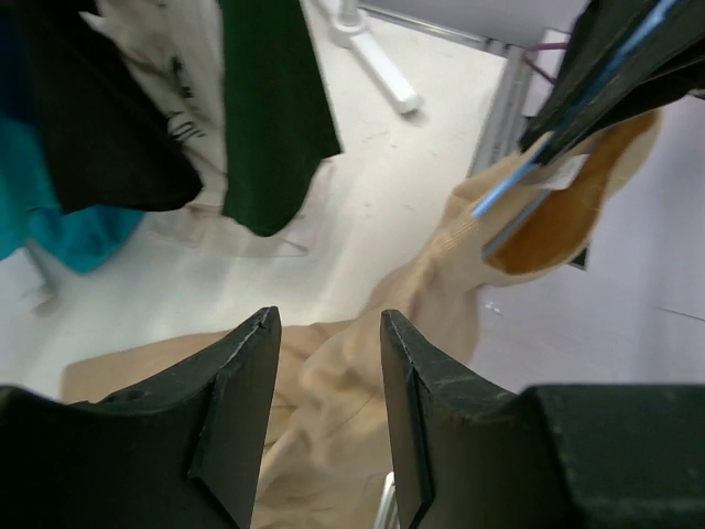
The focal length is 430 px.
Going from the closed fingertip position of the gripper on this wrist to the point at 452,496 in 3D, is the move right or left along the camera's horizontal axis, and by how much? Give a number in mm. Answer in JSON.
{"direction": "right", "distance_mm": 20}

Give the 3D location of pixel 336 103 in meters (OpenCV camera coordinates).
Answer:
(-0.011, -0.233, 0.608)

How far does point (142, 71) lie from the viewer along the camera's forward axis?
54.0 cm

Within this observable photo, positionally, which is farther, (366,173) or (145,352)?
(366,173)

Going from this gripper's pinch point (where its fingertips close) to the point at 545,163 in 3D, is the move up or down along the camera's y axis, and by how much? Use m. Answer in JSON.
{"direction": "up", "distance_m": 0.055}

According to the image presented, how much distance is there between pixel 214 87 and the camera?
45.3 centimetres

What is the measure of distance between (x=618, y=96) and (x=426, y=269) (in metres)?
0.09

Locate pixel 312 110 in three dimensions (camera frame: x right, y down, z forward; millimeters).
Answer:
(-26, -130, 357)

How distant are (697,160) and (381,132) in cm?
44.6

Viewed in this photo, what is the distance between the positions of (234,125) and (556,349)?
1.344 feet

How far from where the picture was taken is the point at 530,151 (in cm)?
15.9

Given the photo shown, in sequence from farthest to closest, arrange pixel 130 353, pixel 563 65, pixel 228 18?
pixel 130 353 → pixel 228 18 → pixel 563 65

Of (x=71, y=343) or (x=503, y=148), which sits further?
(x=503, y=148)

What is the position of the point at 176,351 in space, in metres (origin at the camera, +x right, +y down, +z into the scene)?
(-0.178, 0.088, 0.459)

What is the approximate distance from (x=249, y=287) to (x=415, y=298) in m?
0.35

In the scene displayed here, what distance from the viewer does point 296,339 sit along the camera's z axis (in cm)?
41.9

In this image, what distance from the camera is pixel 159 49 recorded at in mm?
523

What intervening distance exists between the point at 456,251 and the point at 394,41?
60.0 cm

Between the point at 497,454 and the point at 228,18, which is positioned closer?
the point at 497,454

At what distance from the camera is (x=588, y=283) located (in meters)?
0.52

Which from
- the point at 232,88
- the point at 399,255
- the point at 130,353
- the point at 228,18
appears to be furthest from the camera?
the point at 399,255

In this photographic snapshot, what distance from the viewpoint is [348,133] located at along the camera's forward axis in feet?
1.93

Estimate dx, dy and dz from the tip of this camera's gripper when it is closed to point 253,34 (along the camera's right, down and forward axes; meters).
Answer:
(-0.053, -0.168, 0.129)

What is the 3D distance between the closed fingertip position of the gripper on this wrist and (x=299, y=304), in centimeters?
34.4

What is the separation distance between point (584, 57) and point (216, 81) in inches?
15.44

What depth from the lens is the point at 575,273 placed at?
0.52 m

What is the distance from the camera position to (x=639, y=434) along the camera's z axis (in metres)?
0.03
